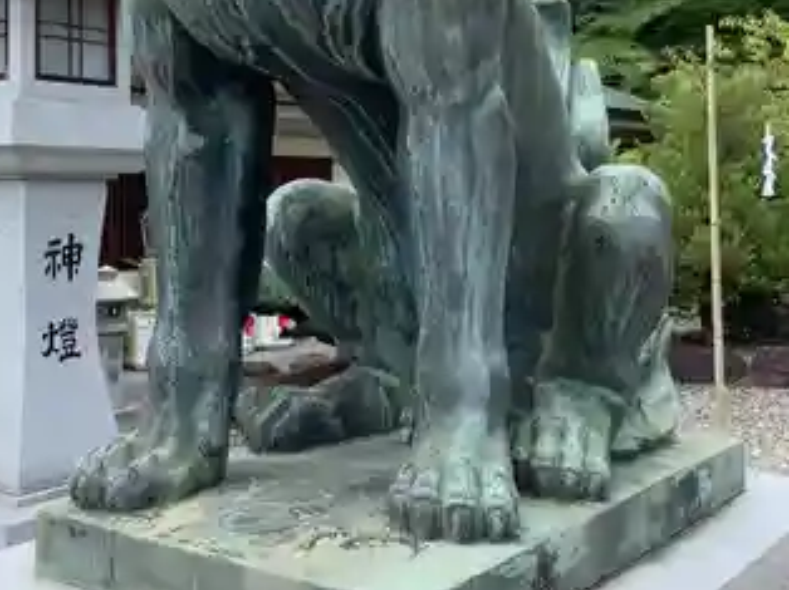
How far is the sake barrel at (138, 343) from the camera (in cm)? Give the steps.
Endpoints: (141, 309), (138, 370)
Real size ≈ 39.5 cm
Size in the image = √((141 − 138)² + (370 − 309)²) = 61 px
Focal length ≈ 1170 px
Distance = focal length × real size / size in the image = 1170 × 39.5 / 61 = 757.6 cm
